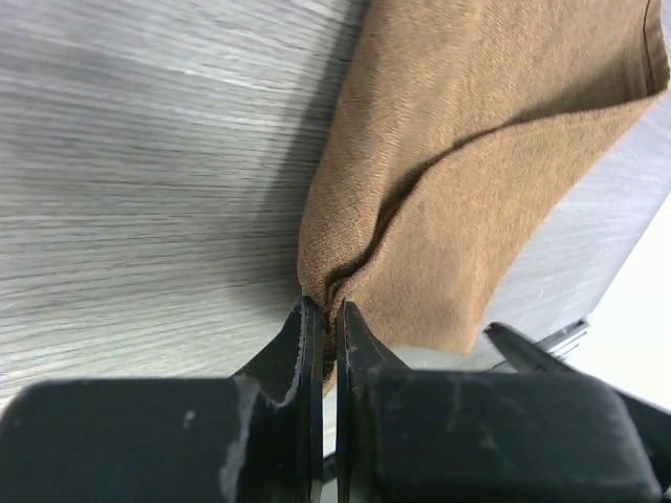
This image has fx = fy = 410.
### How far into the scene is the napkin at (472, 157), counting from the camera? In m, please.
0.207 m

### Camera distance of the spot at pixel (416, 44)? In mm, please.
142 mm

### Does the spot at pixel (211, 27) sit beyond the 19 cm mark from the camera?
no

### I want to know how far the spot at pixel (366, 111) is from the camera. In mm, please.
140 mm

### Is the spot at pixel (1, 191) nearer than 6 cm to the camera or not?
no

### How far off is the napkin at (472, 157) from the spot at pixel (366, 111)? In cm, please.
8.9 cm

